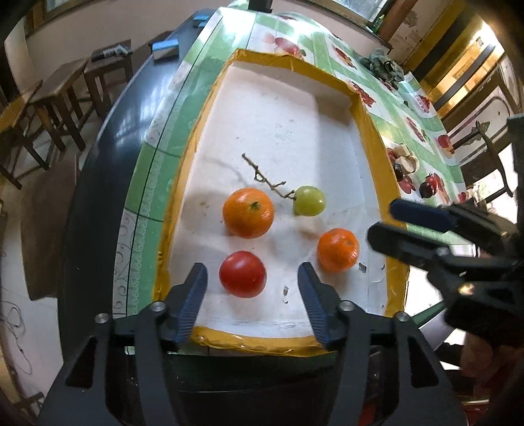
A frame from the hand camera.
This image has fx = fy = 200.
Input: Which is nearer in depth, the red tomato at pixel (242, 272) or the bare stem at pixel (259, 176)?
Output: The red tomato.
